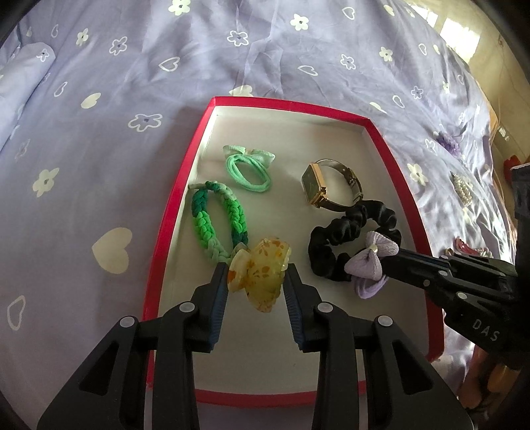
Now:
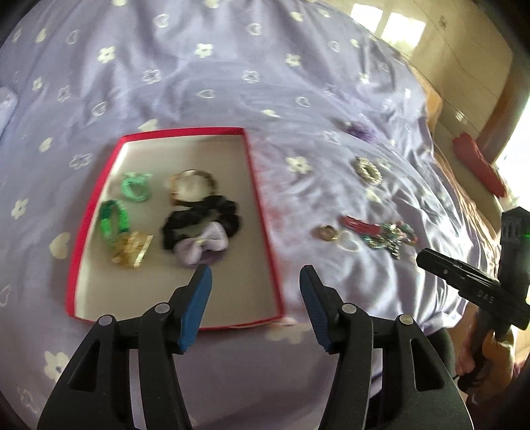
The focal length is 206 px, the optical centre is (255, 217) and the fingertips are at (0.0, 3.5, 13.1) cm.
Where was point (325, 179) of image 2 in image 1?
[439, 195]
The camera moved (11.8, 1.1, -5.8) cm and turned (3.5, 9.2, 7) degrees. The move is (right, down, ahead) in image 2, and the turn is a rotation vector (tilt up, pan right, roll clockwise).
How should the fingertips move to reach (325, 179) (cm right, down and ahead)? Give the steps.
Same point in image 1: (439, 195)
Lens distortion: too large to triangulate
Estimated depth ≈ 31.2 cm
Right of the camera ≈ 11.2 cm
Down from the camera ≈ -6.1 cm
Offset = (right, down, depth) - fingertips = (11.2, -6.1, 31.2) - (0.0, 3.5, 13.1) = (11.2, -9.6, 18.1) cm
If I closed now, would that point be between the fingertips? no
